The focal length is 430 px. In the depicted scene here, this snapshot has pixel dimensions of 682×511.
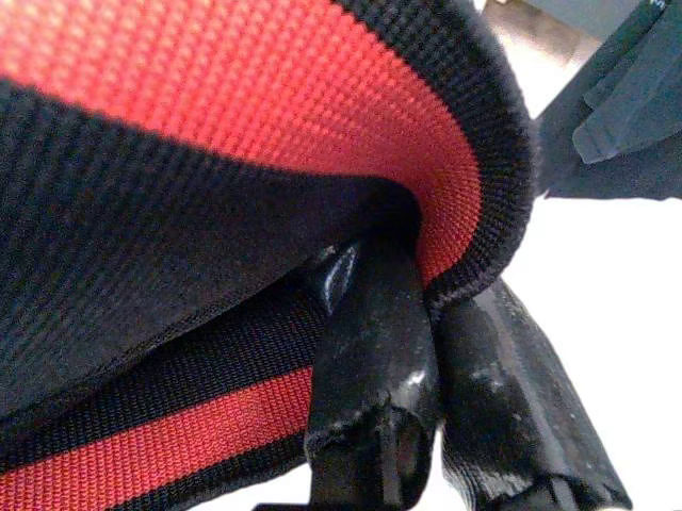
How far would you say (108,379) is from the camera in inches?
3.42

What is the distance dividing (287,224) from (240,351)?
0.039 m

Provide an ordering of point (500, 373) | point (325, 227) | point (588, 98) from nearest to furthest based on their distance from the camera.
1. point (500, 373)
2. point (325, 227)
3. point (588, 98)

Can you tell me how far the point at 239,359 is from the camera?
94mm

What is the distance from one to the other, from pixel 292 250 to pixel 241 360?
31 mm

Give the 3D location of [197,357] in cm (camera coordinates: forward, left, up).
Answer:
(9.4, 3.2, -2.3)

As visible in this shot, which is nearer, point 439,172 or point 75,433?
point 439,172

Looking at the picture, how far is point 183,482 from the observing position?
0.282 feet

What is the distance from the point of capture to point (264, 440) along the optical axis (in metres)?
0.090

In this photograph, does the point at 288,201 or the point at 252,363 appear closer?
the point at 288,201

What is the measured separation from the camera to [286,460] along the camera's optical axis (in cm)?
9.0

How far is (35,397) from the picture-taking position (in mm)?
77

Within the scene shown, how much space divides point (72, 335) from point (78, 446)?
3.6 centimetres

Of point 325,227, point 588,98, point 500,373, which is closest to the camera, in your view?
point 500,373

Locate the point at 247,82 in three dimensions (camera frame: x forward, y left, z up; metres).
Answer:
(0.054, 0.012, 0.021)

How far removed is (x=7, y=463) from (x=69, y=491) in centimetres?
1.4

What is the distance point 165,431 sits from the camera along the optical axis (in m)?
0.088

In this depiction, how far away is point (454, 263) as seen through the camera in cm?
6.3

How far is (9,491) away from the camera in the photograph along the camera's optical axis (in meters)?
0.082

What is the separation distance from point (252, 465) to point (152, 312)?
41 millimetres

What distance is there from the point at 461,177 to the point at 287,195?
0.082 ft

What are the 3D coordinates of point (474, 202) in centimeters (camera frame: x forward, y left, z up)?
(6.0, -1.8, 0.7)

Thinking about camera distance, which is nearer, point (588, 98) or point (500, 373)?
point (500, 373)
